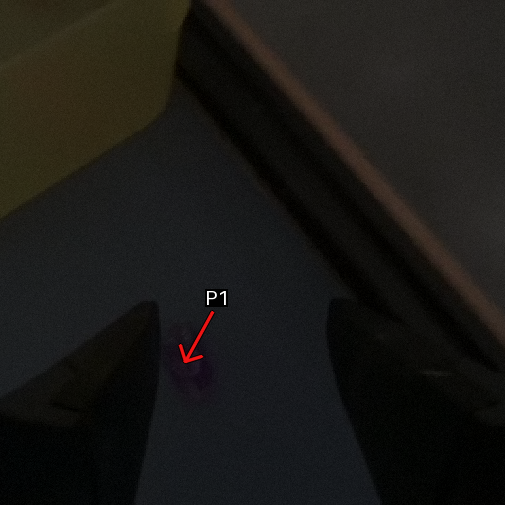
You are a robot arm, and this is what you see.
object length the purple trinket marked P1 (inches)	1
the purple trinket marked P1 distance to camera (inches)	6
